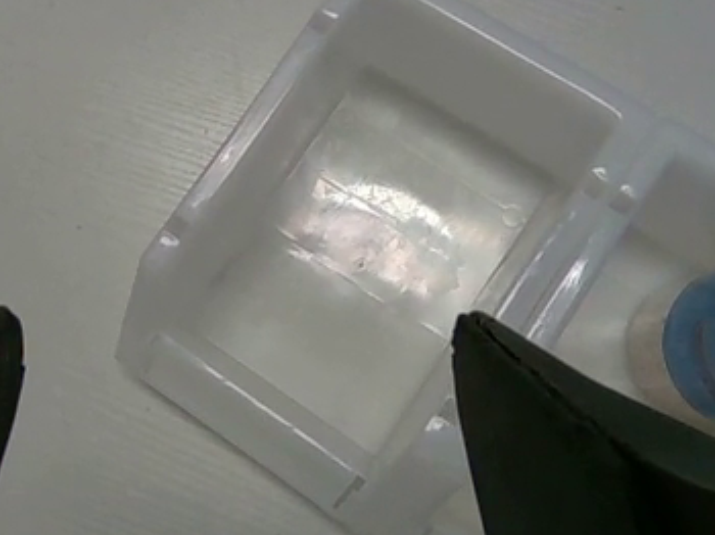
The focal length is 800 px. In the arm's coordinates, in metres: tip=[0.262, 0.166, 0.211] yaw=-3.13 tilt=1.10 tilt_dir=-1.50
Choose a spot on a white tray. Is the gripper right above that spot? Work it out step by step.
White tray: at (425, 170)
Where the gripper would land: (305, 375)
Gap right in the picture ~ 0.053 m
Gap up in the picture ~ 0.089 m
Picture right, in the arm's axes = (cos(yaw), sin(yaw)) = (cos(-3.13), sin(-3.13)) = (-1.000, -0.012)
Picture up, in the arm's axes = (-sin(yaw), cos(yaw)) = (0.012, -1.000)
Move = gap right * picture right + gap up * picture up = 0.053 * (-1.000, -0.012) + 0.089 * (0.012, -1.000) = (-0.052, -0.090) m
Goal = tip + move = (0.262, 0.166) + (-0.052, -0.090) = (0.210, 0.076) m
Distance to move = sqrt((-0.052)**2 + (-0.090)**2) = 0.104 m
Lined up (within 0.02 m)? 0.104 >= 0.02, so no
